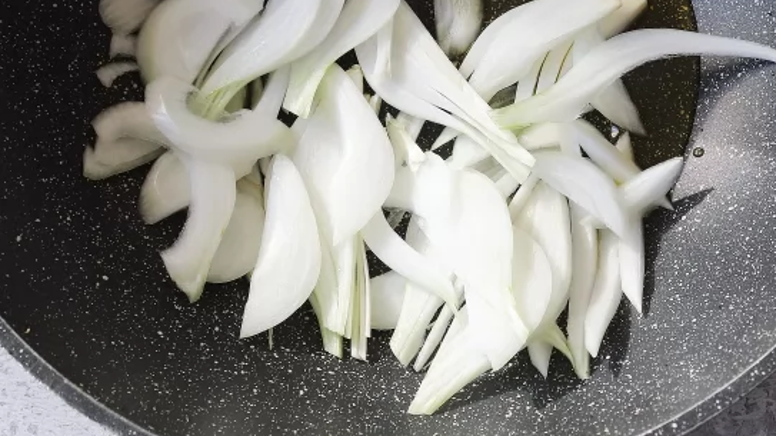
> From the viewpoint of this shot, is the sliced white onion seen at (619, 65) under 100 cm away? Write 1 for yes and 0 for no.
1
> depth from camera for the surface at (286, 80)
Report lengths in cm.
42.7 cm
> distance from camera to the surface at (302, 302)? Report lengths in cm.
40.3 cm
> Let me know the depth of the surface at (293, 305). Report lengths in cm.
40.1 cm
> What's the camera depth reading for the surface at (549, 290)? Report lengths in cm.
40.6 cm
